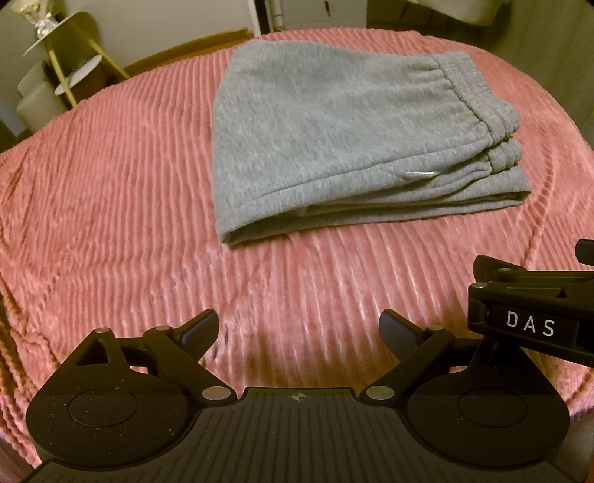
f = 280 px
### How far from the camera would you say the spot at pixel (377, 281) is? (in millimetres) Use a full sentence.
The spot at pixel (377, 281) lies at roughly 227 millimetres from the camera.

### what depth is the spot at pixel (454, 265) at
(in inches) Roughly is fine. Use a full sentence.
Along the camera's viewing axis, the spot at pixel (454, 265) is 9 inches out.

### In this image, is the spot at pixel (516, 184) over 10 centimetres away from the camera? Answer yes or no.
yes

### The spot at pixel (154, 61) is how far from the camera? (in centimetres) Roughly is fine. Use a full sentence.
From the lens, the spot at pixel (154, 61) is about 137 centimetres away.

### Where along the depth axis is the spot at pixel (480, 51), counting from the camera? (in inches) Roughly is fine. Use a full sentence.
The spot at pixel (480, 51) lies at roughly 16 inches from the camera.

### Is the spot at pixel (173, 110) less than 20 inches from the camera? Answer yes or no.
yes

